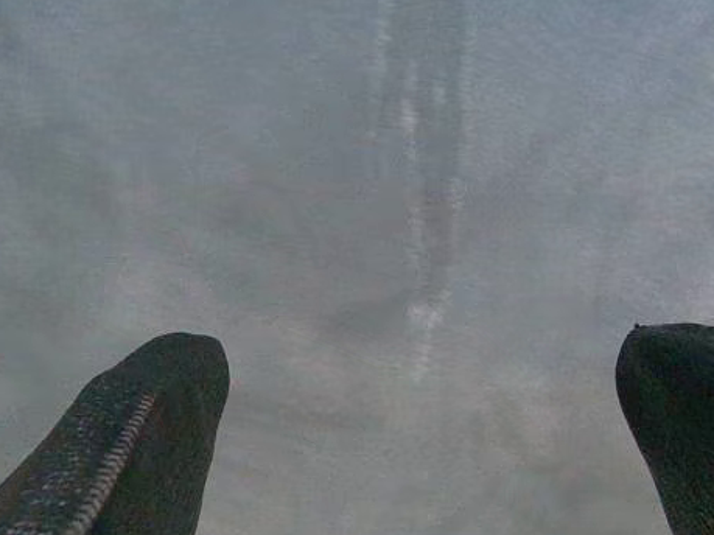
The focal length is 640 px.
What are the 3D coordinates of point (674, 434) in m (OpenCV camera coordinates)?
(0.042, 0.022, 0.080)

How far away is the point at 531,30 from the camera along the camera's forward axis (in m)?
0.326

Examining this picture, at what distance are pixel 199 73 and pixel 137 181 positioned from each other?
0.268 feet

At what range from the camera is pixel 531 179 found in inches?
14.61

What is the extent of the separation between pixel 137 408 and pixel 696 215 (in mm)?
387

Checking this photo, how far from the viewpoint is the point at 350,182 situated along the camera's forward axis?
0.380 m

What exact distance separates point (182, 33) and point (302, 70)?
0.064 meters

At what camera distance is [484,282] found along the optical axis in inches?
16.34

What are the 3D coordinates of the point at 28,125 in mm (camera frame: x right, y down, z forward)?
(-190, -82, 375)

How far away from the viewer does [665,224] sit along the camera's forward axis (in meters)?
0.381

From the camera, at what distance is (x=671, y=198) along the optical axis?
0.372 m

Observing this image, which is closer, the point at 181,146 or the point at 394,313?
the point at 181,146

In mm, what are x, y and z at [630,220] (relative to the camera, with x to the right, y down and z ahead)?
(168, -29, 382)

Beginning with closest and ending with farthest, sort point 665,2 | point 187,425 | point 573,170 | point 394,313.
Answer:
point 187,425 < point 665,2 < point 573,170 < point 394,313

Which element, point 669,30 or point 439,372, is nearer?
point 669,30

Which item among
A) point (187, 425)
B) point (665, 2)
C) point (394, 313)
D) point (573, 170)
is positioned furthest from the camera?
point (394, 313)

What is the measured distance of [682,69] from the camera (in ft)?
1.085

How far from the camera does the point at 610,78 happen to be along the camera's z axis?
1.103 ft

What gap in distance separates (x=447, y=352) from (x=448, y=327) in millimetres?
24

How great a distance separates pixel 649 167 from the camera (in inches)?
14.25

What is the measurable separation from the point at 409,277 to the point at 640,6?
202 mm

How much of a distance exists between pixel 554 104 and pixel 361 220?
0.429 ft

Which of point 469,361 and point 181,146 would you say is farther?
point 469,361
